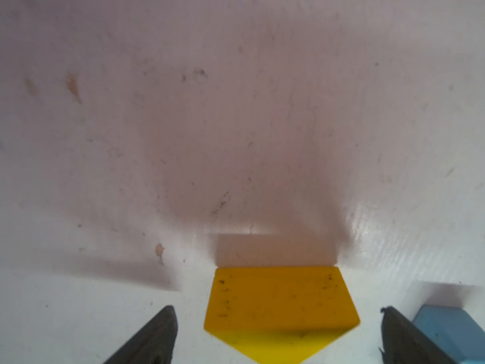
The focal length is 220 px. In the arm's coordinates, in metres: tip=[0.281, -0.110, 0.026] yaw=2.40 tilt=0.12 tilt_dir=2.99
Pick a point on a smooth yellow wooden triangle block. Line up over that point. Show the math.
Smooth yellow wooden triangle block: pixel (276, 300)
Going straight down, the gripper lands at: (275, 318)
Gap right in the picture: about 0.001 m
Gap up in the picture: about 0.013 m
Picture right, in the arm's axes = (cos(yaw), sin(yaw)) = (cos(2.40), sin(2.40)) = (-0.737, 0.675)
Picture up, in the arm's axes = (-sin(yaw), cos(yaw)) = (-0.675, -0.737)
Move = gap right * picture right + gap up * picture up = 0.001 * (-0.737, 0.675) + 0.013 * (-0.675, -0.737) = (-0.010, -0.009) m
Goal = tip + move = (0.281, -0.110) + (-0.010, -0.009) = (0.271, -0.119) m
Length of the move = sqrt((-0.010)^2 + (-0.009)^2) = 0.013 m
Lined up to begin with (within 0.02 m)? 0.013 < 0.02, so yes
